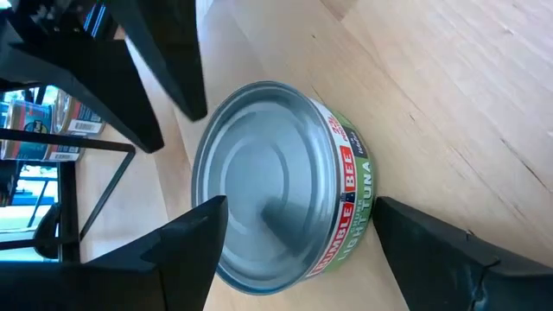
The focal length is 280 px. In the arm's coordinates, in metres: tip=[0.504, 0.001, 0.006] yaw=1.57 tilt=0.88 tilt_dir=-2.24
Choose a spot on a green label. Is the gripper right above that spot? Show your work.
Green label: at (361, 194)
Where the gripper would land: (304, 206)
Offset right in the image ≈ 0.024 m
Offset up in the image ≈ 0.004 m
Image right, in the arm's axes = (cos(yaw), sin(yaw)) = (cos(1.57), sin(1.57)) = (0.001, 1.000)
Image up, in the arm's axes = (-sin(yaw), cos(yaw)) = (-1.000, 0.001)
Move = offset right × image right + offset up × image up = 0.024 × (0.001, 1.000) + 0.004 × (-1.000, 0.001) = (-0.004, 0.024) m
Target = tip + move = (0.504, 0.001) + (-0.004, 0.024) = (0.500, 0.025) m
Length of the move = √((-0.004)² + 0.024²) = 0.024 m
Lined up (within 0.02 m)? 0.024 ≥ 0.02, so no
